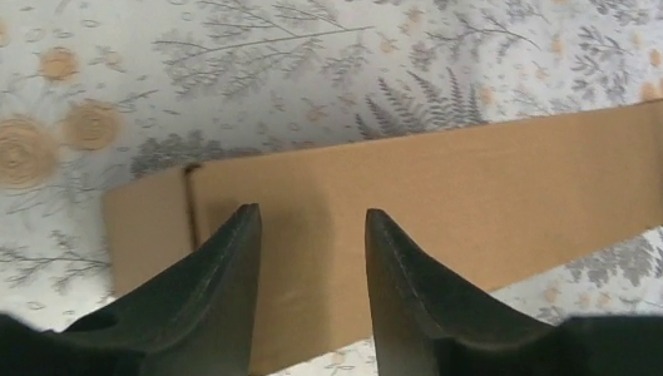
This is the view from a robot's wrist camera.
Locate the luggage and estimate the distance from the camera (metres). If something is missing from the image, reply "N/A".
N/A
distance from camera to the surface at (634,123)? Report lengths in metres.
~0.261 m
